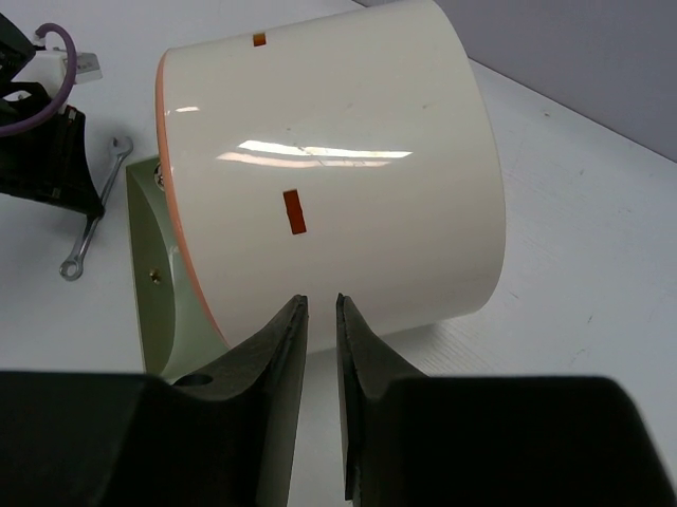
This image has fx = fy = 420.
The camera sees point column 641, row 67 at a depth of 393 mm.
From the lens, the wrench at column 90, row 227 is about 488 mm away.
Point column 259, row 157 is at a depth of 208 mm.
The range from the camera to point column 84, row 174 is 443 mm.
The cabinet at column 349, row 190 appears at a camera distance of 208 mm.
